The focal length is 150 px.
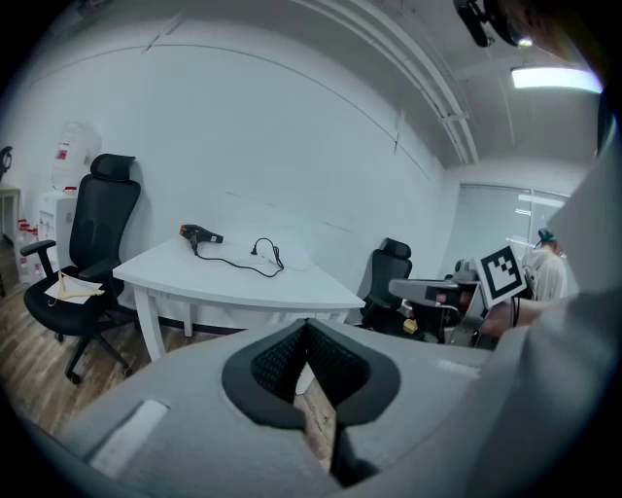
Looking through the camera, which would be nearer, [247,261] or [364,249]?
[247,261]

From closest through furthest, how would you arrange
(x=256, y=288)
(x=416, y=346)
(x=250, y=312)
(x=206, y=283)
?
(x=416, y=346) < (x=206, y=283) < (x=256, y=288) < (x=250, y=312)

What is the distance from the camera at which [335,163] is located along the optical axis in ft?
3.457

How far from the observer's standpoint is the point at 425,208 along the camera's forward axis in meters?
1.682

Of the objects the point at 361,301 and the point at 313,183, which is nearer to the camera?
the point at 361,301

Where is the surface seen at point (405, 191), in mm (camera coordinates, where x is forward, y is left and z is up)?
(1444, -1105, 650)

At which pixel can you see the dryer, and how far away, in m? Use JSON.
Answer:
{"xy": [199, 233], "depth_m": 0.679}

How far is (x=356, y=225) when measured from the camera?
1.249m

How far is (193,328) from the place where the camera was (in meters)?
0.887

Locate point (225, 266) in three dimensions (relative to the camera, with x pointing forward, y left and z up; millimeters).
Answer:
(541, 334, -77)

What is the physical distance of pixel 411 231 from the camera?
1624 mm

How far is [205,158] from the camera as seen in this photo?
708mm

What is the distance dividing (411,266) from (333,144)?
4.729ft

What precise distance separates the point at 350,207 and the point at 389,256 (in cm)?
67.5

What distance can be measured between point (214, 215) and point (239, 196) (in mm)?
197

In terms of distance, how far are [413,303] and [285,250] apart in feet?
3.002

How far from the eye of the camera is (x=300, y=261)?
3.275 feet

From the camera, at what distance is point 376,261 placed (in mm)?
1385
